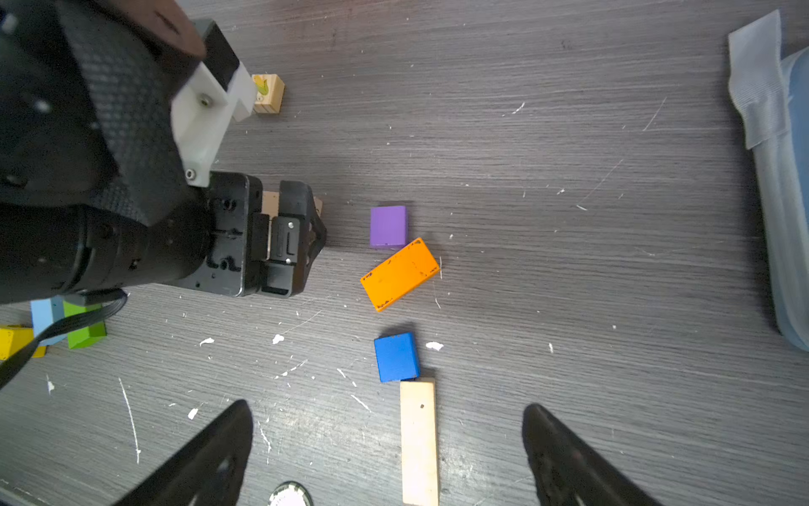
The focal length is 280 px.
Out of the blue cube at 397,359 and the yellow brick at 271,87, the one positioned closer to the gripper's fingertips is the blue cube.
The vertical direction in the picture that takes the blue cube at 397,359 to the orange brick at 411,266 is up.
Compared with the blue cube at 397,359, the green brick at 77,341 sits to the left in the photo.
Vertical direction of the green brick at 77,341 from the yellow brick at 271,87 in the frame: down
